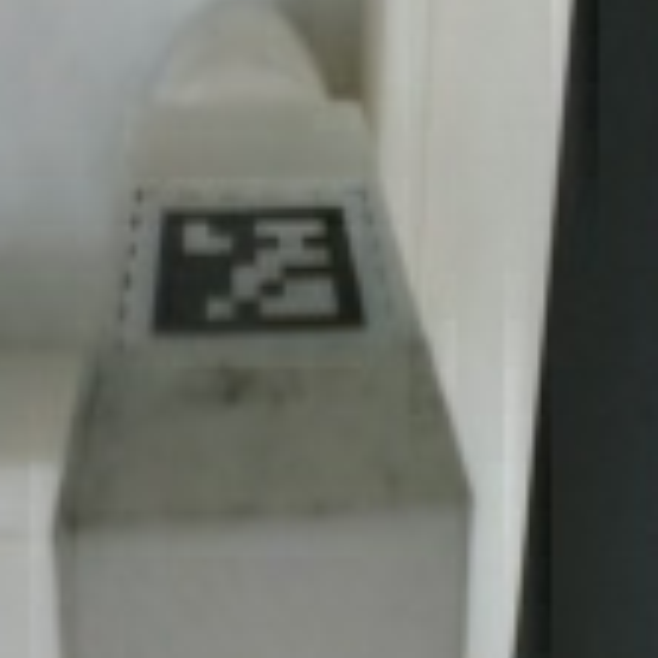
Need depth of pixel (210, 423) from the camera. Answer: The estimated depth of pixel (210, 423) from the camera is 0.080 m.
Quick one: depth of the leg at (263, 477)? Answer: The picture puts the leg at (263, 477) at a depth of 0.075 m.
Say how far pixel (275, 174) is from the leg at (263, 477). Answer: Taking depth into account, pixel (275, 174) and the leg at (263, 477) are 0.043 m apart.
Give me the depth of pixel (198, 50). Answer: Pixel (198, 50) has a depth from the camera of 0.149 m.
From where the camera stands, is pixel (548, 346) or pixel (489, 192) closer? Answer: Looking at pixel (548, 346) and pixel (489, 192), what sits nearer the lens is pixel (489, 192).
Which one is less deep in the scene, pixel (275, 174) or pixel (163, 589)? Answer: Looking at pixel (275, 174) and pixel (163, 589), what sits nearer the lens is pixel (163, 589).
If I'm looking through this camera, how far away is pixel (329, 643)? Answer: Along the camera's viewing axis, pixel (329, 643) is 0.075 m out.
